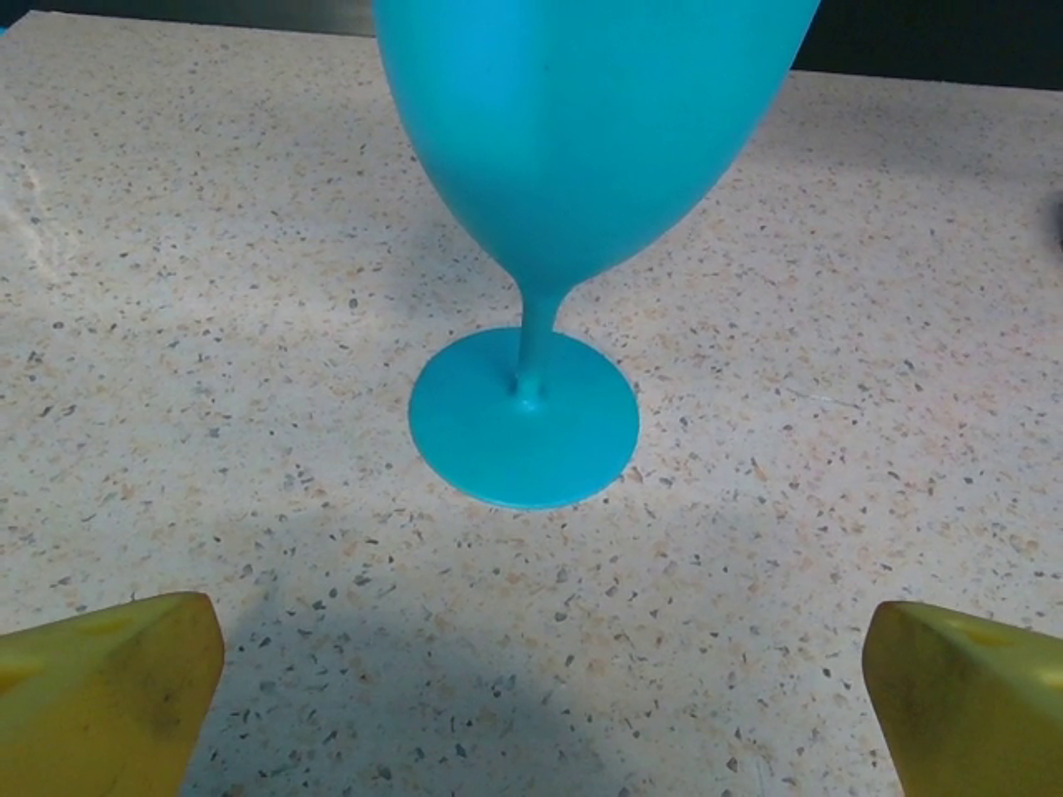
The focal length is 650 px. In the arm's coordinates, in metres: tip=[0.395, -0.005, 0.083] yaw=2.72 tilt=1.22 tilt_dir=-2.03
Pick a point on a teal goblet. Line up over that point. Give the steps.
Teal goblet: at (525, 415)
Where the gripper would land: (507, 762)
Offset right in the picture ≈ 0.001 m
Offset up in the picture ≈ 0.098 m
Picture right, in the arm's axes = (cos(yaw), sin(yaw)) = (cos(2.72), sin(2.72)) = (-0.912, 0.409)
Picture up, in the arm's axes = (-sin(yaw), cos(yaw)) = (-0.409, -0.912)
Move = offset right × picture right + offset up × picture up = 0.001 × (-0.912, 0.409) + 0.098 × (-0.409, -0.912) = (-0.041, -0.089) m
Goal = tip + move = (0.395, -0.005) + (-0.041, -0.089) = (0.354, -0.094) m
Length of the move = √((-0.041)² + (-0.089)²) = 0.098 m
Lined up already (within 0.02 m)? 0.098 ≥ 0.02, so no
